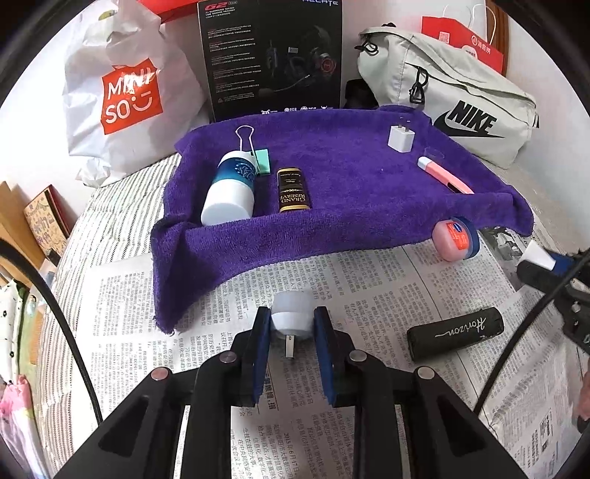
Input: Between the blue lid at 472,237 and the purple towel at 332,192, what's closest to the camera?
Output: blue lid
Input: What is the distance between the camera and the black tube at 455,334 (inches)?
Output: 4.1
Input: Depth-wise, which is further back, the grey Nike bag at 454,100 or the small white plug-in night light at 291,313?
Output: grey Nike bag
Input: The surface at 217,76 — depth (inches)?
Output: 9.4
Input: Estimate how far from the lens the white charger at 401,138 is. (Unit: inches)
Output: 9.1
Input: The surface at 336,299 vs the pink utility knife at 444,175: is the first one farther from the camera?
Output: nope
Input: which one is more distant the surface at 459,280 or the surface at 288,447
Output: surface at 459,280
